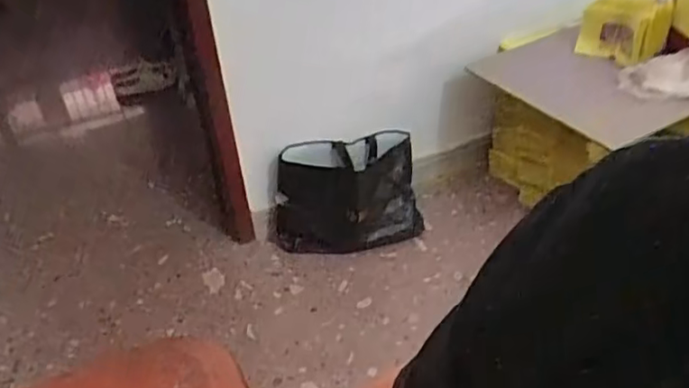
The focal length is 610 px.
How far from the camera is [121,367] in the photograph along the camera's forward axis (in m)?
0.490

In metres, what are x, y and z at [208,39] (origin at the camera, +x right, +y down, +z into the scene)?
(-0.286, -0.326, 1.278)

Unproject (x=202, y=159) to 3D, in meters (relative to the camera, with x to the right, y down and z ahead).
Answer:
(-0.357, -0.087, 1.523)

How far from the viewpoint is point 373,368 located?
4.290ft

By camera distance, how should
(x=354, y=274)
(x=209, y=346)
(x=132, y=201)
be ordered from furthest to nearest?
(x=132, y=201)
(x=354, y=274)
(x=209, y=346)

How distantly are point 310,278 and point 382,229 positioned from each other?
22.3 centimetres

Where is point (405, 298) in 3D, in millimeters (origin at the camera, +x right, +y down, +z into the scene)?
(147, 251, 1460)

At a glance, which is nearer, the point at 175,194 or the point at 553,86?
the point at 553,86

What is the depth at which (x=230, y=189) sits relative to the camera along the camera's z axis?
1563mm

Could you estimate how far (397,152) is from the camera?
157.2cm

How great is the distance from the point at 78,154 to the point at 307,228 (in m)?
0.699

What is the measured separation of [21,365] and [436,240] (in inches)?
41.62

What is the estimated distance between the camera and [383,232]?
156.6 centimetres

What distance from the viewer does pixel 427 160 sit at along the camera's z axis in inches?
70.54

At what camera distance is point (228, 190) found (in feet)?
5.127

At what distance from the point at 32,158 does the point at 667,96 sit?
5.513 ft

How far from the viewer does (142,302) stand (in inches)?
56.91

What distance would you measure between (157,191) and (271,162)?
401 mm

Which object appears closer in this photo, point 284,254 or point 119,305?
point 119,305

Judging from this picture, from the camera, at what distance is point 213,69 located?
1.334m

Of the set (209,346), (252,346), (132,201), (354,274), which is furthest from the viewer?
(132,201)

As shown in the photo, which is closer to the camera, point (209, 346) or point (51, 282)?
point (209, 346)

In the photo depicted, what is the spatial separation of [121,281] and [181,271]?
16.6cm
